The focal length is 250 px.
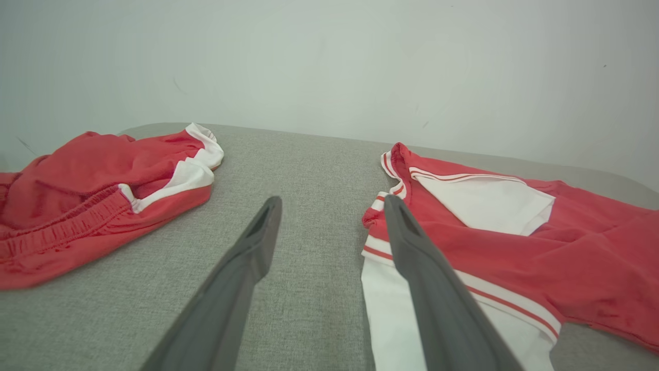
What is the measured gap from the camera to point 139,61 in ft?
1.767

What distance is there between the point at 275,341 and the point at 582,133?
0.913m

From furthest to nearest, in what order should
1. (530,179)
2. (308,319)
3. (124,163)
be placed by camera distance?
1. (530,179)
2. (124,163)
3. (308,319)

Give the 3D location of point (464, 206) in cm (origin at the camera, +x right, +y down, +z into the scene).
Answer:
(15.1, 1.0, 28.2)

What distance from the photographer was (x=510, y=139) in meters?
0.667

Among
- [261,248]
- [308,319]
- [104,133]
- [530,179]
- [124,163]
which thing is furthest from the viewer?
[104,133]

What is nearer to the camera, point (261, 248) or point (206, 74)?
point (261, 248)

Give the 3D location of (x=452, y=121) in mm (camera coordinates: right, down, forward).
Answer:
(313, -199, 644)

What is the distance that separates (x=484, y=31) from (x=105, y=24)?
0.822 m

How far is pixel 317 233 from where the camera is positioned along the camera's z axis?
0.240 m

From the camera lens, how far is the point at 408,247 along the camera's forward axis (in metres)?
0.079

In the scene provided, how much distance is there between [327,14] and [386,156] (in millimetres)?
372

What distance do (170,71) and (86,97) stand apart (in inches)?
9.18

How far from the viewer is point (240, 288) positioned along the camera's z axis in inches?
2.87

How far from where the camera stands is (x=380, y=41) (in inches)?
21.56

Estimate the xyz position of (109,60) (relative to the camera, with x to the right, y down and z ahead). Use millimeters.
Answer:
(-502, -311, 535)

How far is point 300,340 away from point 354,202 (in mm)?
156

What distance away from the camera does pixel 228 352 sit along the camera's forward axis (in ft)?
0.212

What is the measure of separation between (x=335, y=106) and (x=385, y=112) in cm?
12.7

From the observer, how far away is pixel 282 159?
0.352 meters

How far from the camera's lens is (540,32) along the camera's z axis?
1.751 feet

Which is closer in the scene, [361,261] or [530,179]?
[361,261]

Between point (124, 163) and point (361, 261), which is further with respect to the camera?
point (124, 163)
